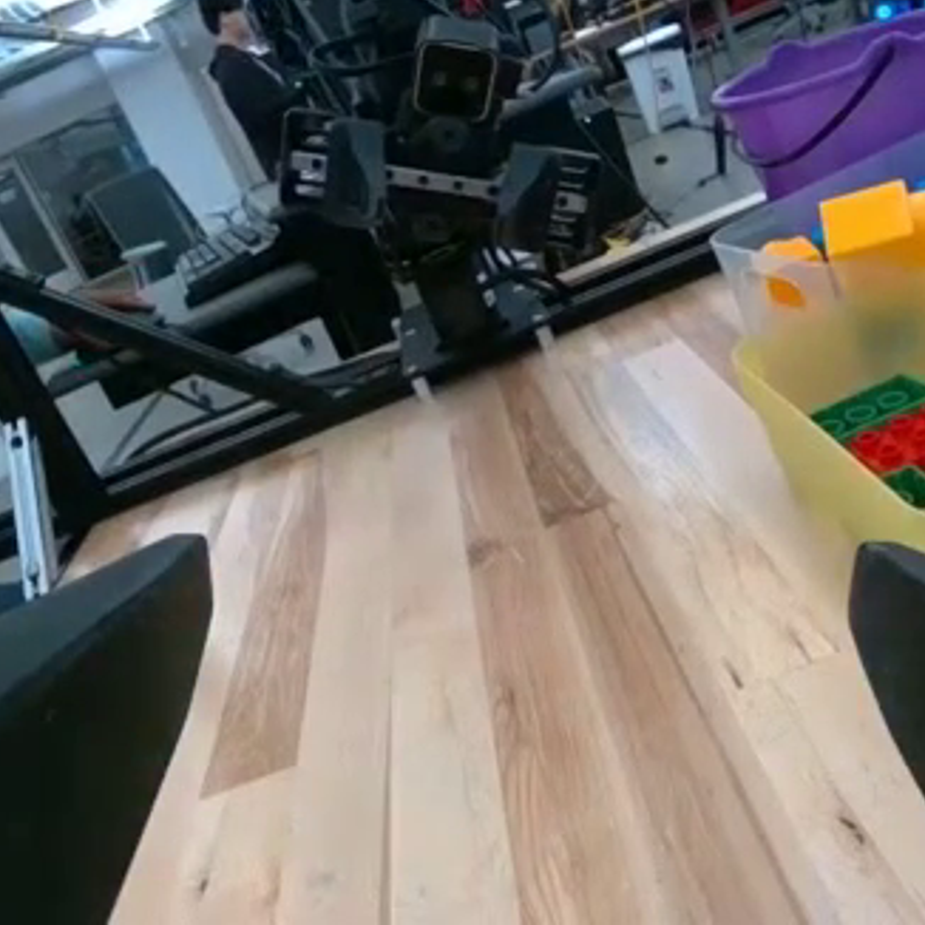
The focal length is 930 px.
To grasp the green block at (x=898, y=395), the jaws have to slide right.
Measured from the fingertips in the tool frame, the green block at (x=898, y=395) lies 7.6 inches right, 3.3 inches down and 12.1 inches forward.
